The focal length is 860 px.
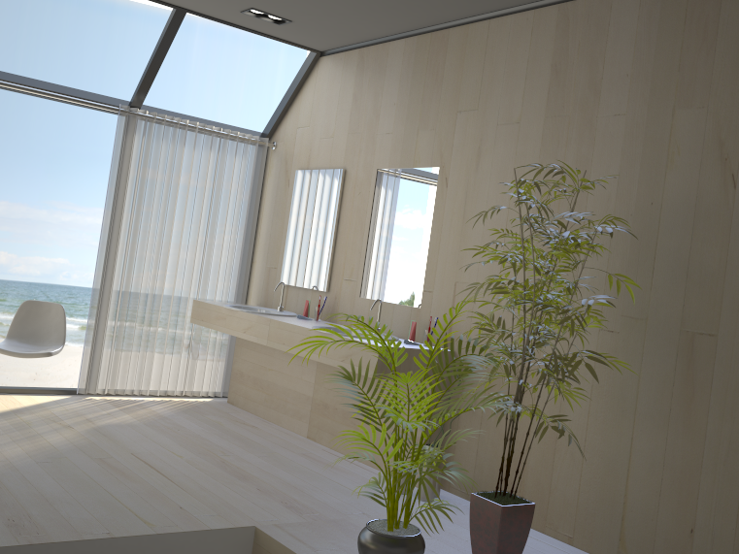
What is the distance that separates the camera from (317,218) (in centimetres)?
623

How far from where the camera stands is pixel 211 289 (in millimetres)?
6738

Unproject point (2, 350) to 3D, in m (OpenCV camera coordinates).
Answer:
(-2.25, 0.45, 5.44)

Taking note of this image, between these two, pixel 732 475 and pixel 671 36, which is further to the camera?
pixel 671 36

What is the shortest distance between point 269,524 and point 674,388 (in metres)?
1.87

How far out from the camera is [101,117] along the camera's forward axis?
15980 millimetres

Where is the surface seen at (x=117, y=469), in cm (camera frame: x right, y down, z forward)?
(-127, 97, 447)

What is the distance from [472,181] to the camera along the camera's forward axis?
4926mm

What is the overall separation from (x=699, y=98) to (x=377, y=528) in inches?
90.9

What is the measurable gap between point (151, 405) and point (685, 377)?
13.0 ft

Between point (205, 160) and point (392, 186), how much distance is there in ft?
5.83

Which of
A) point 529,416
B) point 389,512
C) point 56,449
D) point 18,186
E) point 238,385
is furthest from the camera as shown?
point 18,186

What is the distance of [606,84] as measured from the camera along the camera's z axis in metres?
4.18

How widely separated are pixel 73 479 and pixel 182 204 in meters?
2.79

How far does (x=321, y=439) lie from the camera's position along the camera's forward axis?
566 cm

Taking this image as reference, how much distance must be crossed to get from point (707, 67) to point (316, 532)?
269 centimetres

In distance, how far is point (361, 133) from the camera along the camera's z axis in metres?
5.92

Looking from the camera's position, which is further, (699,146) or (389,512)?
(699,146)

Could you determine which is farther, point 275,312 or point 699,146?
point 275,312

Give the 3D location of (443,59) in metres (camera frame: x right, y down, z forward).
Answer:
(0.46, -1.35, 5.27)

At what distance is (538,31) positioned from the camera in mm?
4611

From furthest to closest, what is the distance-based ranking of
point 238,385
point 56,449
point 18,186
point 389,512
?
1. point 18,186
2. point 238,385
3. point 56,449
4. point 389,512

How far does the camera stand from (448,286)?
5.01 metres
